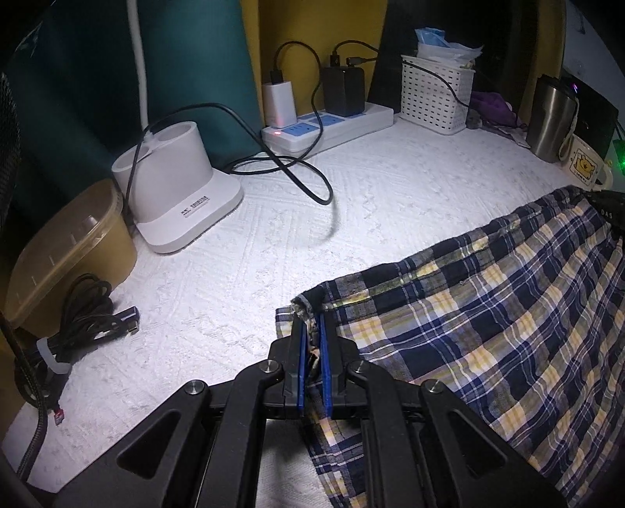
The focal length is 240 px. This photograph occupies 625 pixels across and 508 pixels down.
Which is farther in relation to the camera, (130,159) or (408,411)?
(130,159)

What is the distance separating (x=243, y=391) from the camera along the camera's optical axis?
6.4 centimetres

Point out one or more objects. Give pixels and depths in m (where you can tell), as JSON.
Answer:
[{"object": "brown tub", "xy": [66, 250]}, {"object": "white stand", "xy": [175, 195], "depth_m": 0.191}, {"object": "coiled cable", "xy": [81, 324]}, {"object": "white textured cloth", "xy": [234, 254], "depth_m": 0.171}, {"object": "white power strip", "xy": [332, 125], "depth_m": 0.253}]

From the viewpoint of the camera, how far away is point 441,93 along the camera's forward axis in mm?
247

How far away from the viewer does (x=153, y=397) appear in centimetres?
10.2

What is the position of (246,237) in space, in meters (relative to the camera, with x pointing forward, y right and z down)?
(0.182, -0.050, -0.016)

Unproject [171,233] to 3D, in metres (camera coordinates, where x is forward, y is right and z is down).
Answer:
(0.175, -0.116, -0.020)

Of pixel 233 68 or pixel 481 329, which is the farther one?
pixel 233 68

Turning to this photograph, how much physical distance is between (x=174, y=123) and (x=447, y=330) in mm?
279

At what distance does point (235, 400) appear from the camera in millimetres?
60

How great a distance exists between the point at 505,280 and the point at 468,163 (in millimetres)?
190

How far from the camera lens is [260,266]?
0.163 m

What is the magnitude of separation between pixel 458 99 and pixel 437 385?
1.188 ft

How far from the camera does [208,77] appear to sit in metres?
0.152

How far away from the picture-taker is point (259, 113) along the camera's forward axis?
9.17 inches

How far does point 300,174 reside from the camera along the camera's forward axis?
23.2cm

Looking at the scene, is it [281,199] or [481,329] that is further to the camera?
[281,199]

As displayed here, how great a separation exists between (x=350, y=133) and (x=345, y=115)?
2.7 centimetres
